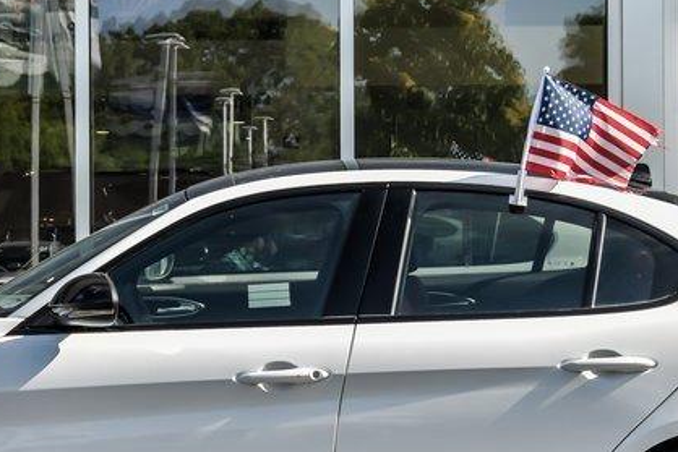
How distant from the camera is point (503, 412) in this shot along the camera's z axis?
4673 mm

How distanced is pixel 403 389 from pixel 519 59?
140 inches

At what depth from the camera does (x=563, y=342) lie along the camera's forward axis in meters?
4.72

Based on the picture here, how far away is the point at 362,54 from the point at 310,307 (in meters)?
3.24

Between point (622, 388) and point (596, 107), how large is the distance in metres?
1.15

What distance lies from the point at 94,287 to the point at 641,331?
68.8 inches

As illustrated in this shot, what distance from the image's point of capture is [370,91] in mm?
7828

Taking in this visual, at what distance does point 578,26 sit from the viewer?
7.84 meters

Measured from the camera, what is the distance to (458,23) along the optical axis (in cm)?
786

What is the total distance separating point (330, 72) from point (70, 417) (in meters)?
3.57

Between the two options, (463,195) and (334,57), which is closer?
(463,195)

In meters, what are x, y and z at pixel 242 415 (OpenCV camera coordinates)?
(-0.31, 0.60, 4.66)

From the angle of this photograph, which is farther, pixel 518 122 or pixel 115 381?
pixel 518 122

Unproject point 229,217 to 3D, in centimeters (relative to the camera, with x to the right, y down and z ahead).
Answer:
(-37, -3, 493)

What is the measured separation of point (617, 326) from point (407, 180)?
33.3 inches

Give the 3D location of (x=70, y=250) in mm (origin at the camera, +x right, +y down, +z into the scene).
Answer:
(-954, 87, 5203)

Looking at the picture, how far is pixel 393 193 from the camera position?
4976 millimetres

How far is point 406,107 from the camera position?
7836 mm

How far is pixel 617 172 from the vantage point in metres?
5.34

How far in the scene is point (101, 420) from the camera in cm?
466

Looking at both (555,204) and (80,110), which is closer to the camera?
(555,204)
